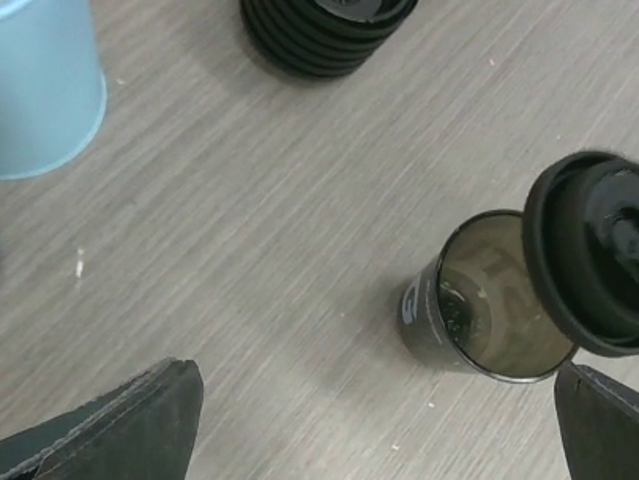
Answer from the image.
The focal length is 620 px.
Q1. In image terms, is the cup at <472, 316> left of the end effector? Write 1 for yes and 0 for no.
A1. 0

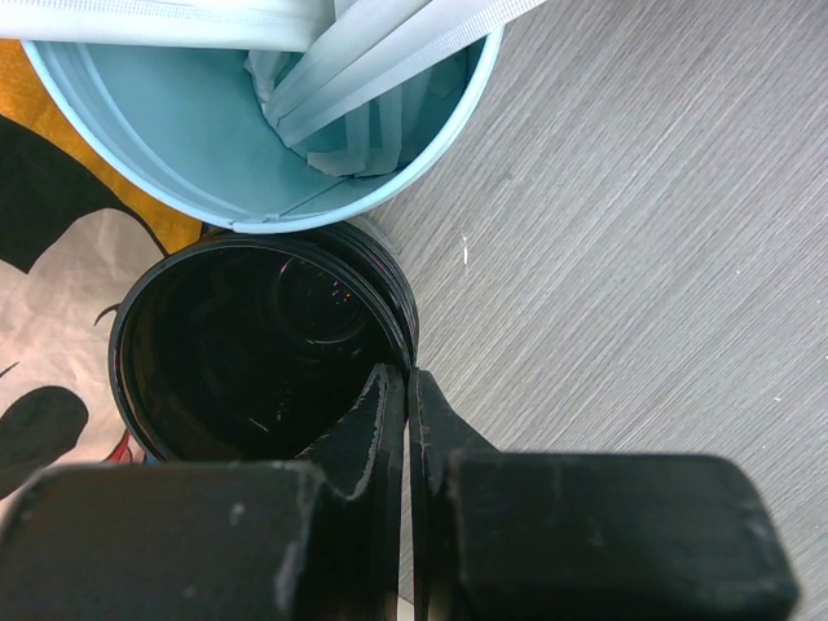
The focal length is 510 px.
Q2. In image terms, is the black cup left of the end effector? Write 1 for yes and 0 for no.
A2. 1

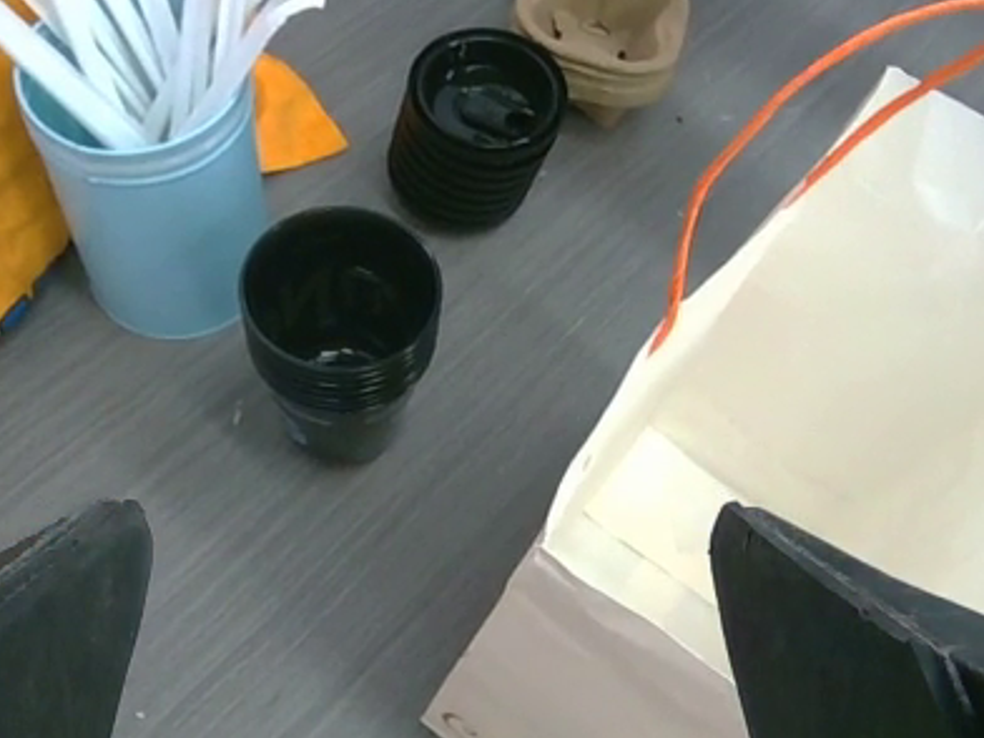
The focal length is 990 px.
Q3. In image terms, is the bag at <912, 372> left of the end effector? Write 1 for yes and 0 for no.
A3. 0

